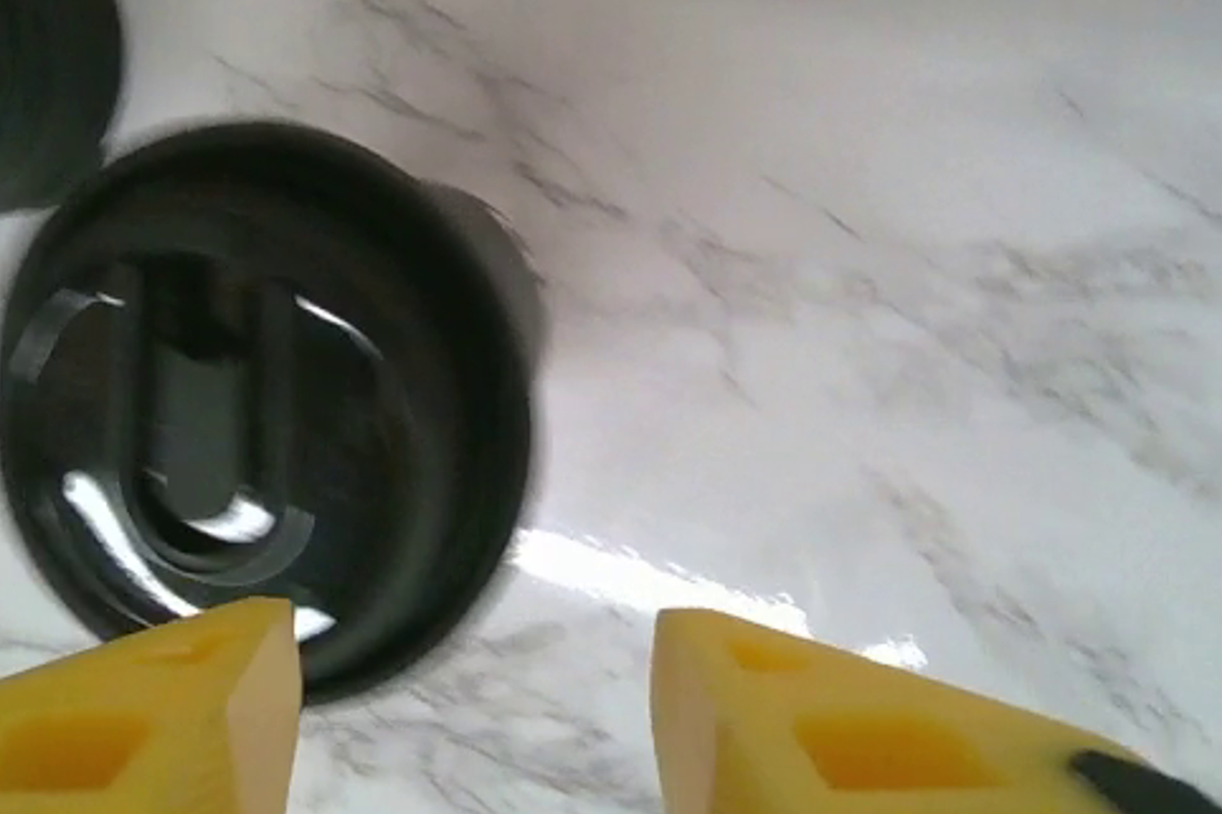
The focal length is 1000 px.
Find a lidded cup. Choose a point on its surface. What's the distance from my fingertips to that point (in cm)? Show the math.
Where the fingertips would meet: pixel (477, 652), depth ≈ 9.3 cm
Lidded cup: pixel (270, 401), depth ≈ 13.4 cm
Ahead = object depth − fingertip depth = 13.4 − 9.3 = 4.1 cm
Right of the fingertips ≈ -2.8 cm
Down from the fingertips ≈ -1.8 cm
Total distance = √(ahead² + right² + down²) = √(4.1² + (-2.8)² + (-1.8)²) = 5.3 cm
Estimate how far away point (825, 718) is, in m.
0.070
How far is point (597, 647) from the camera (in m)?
0.258
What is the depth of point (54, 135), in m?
0.244
